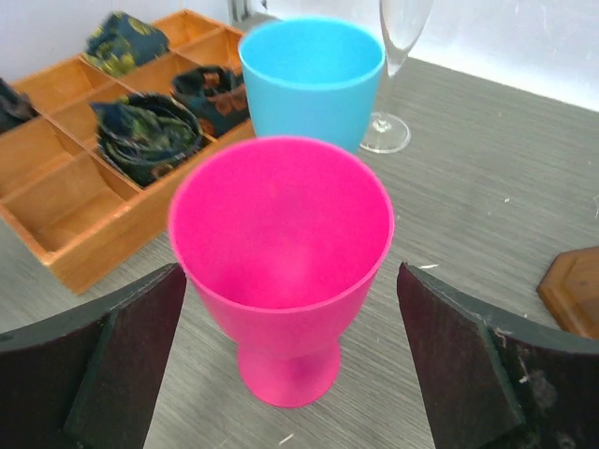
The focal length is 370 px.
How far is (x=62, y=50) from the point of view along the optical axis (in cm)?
44.8

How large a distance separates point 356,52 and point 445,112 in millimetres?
261

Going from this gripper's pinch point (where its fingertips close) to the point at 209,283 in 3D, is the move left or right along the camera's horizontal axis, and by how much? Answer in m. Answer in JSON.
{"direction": "left", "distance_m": 0.036}

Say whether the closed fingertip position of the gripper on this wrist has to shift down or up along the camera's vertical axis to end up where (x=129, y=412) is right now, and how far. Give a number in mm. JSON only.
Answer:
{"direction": "down", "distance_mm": 34}

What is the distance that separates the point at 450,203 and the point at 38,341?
354 millimetres

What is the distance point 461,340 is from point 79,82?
51.4cm

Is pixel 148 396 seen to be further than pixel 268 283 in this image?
No

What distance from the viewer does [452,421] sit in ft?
0.32

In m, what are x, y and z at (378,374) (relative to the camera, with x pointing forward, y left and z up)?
(0.260, -0.060, -0.104)

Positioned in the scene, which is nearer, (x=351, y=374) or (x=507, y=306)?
(x=351, y=374)

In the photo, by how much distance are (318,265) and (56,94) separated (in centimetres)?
42.0

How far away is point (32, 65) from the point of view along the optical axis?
42.8 centimetres

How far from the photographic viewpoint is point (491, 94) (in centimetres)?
47.0

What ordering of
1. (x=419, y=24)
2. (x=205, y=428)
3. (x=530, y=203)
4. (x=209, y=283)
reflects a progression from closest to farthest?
(x=209, y=283)
(x=205, y=428)
(x=419, y=24)
(x=530, y=203)

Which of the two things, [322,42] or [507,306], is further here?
[507,306]

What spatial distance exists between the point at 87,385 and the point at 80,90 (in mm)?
478

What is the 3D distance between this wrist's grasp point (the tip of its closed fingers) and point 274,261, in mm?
53

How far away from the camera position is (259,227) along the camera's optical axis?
0.19 metres

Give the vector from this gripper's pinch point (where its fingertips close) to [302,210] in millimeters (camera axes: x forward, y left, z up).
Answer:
(36, -6, 27)

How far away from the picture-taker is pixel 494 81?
48.9 cm

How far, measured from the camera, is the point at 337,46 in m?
0.24

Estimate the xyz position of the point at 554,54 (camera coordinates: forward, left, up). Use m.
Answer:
(0.455, -0.325, 0.218)

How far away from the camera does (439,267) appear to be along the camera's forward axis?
1.028 ft

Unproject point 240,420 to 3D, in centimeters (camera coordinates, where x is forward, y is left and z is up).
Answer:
(24.3, 3.6, -12.7)

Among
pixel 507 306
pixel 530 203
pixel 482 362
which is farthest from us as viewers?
pixel 530 203

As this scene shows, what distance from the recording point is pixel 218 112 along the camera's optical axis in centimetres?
33.5

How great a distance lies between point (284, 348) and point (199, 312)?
16.8 cm
